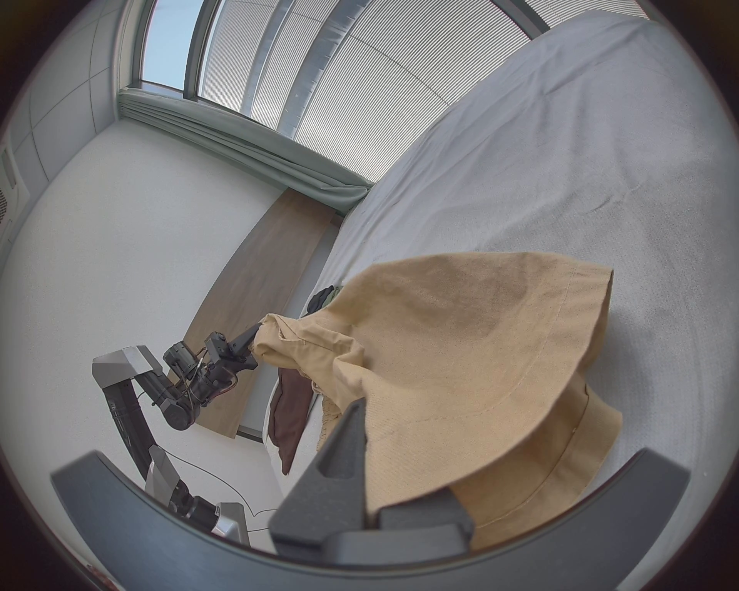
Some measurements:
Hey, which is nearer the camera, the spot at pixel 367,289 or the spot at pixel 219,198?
the spot at pixel 367,289
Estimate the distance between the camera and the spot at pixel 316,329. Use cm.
23.7cm
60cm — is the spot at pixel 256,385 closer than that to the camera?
no
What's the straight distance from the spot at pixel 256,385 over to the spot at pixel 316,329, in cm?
82.8cm
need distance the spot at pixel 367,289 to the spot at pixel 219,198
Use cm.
137.5cm
